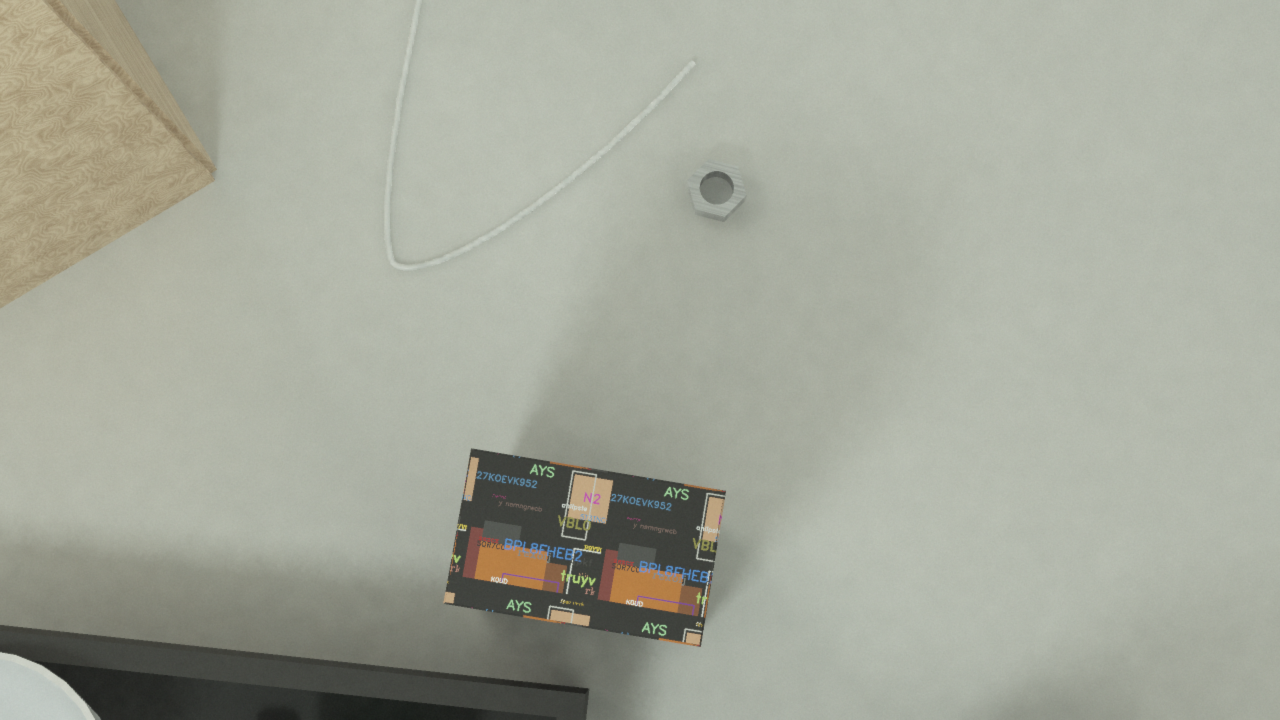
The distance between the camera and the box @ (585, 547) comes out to 31.6 in.
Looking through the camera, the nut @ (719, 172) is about 39.0 in away.
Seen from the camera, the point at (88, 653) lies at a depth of 35.4 in.
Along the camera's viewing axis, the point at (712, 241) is 39.3 in out.
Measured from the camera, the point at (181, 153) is 36.9 in away.
